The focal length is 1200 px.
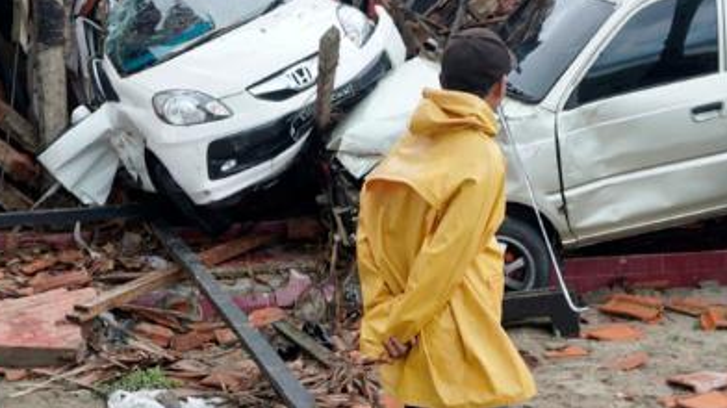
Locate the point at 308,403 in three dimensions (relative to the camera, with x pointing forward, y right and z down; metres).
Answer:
(5.20, -0.23, 0.85)

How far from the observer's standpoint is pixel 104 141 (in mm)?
8801

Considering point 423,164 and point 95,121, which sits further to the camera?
point 95,121

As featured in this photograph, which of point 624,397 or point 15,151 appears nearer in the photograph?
point 624,397

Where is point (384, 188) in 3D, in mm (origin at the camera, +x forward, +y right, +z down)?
(3542, 64, -47)

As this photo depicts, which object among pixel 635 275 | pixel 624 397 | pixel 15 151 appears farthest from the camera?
pixel 15 151

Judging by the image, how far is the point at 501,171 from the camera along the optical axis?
11.5 feet

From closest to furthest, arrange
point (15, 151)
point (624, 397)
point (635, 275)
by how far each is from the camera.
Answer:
point (624, 397), point (635, 275), point (15, 151)

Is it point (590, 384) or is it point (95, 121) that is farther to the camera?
point (95, 121)

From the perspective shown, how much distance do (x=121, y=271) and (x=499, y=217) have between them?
4.94m

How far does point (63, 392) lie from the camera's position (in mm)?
6304

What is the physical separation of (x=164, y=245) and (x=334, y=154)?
63.4 inches

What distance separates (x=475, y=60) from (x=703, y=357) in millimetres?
3552

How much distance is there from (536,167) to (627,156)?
1.90 feet

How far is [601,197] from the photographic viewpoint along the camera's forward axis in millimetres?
7011

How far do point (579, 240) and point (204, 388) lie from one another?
7.74ft

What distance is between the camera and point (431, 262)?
11.1ft

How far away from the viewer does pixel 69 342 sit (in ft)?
21.8

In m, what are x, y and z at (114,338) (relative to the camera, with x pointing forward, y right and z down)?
(6.93, -1.40, 0.75)

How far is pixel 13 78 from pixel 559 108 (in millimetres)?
5560

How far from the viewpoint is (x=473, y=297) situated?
352cm

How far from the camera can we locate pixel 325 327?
685cm

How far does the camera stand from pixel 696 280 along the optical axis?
7.62 meters
